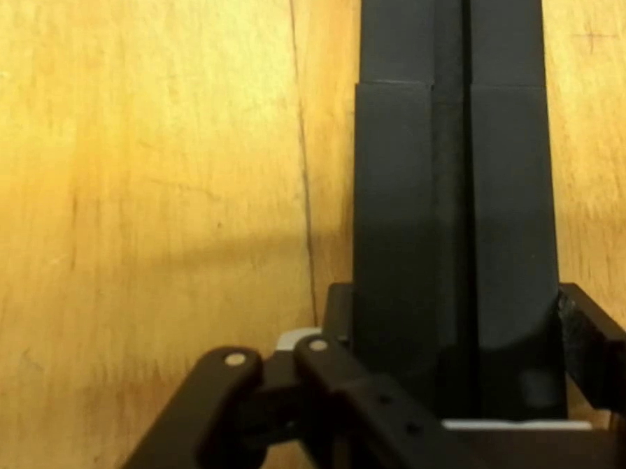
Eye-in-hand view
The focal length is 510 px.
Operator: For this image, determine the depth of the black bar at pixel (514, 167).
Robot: 0.160 m
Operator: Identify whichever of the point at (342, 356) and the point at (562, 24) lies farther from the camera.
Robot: The point at (562, 24)
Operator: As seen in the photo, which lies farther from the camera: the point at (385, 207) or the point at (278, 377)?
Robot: The point at (385, 207)
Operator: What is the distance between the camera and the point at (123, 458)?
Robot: 0.163 m
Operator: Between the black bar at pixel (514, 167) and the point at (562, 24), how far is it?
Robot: 0.071 m
